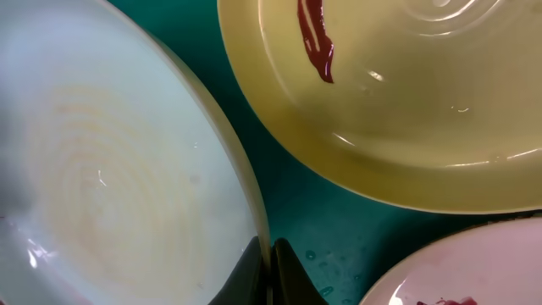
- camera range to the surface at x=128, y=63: 3.9in.
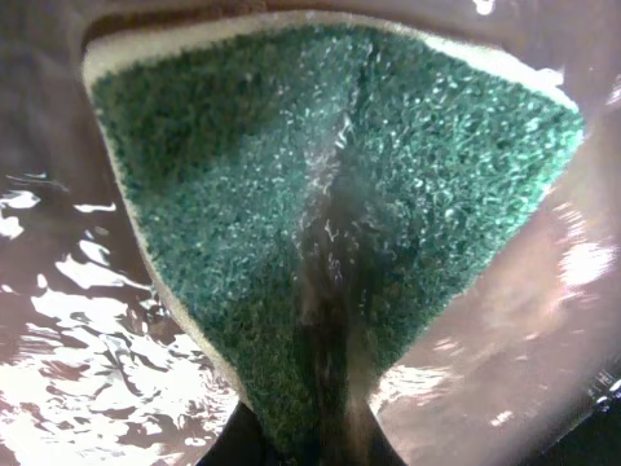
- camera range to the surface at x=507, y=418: 5.1in.
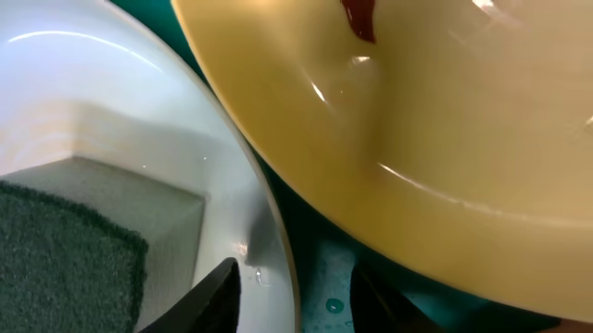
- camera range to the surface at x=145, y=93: 3.6in.
